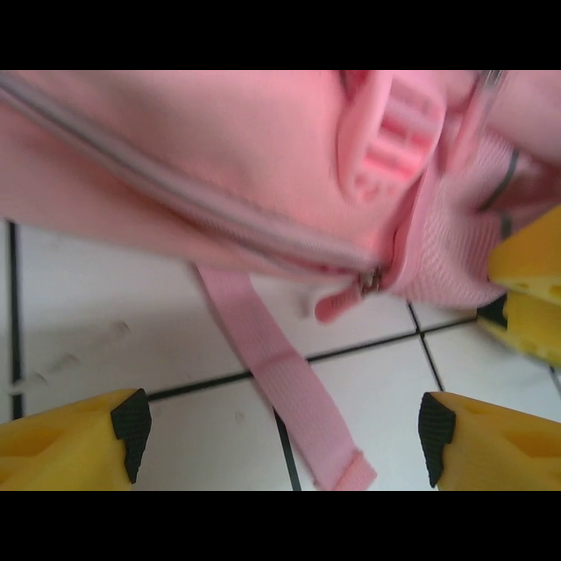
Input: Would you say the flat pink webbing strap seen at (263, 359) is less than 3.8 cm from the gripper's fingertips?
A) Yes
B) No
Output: B
